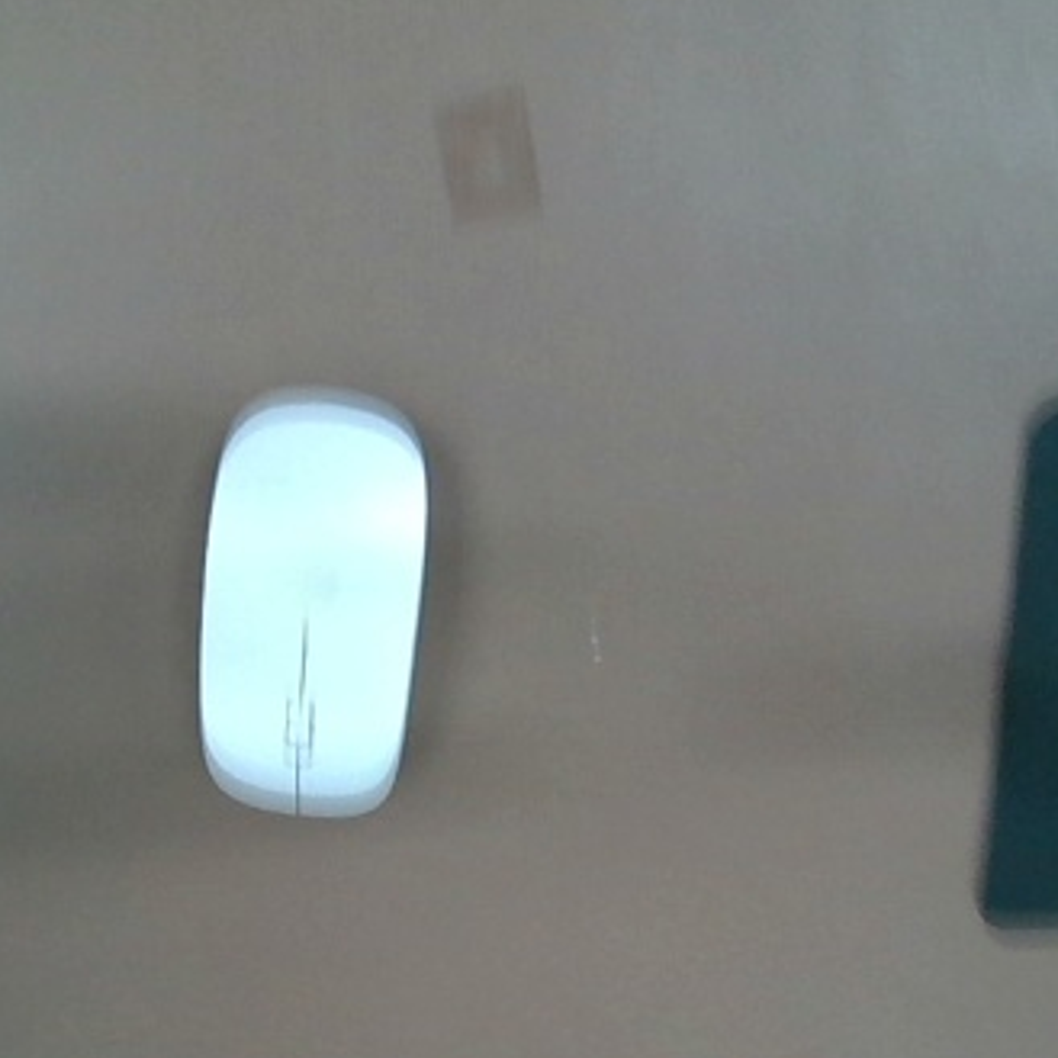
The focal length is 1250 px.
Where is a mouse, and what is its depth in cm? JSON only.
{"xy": [316, 522], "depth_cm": 34.1}
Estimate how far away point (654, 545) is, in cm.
35.0
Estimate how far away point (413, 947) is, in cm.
38.7
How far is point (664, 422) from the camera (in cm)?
33.9
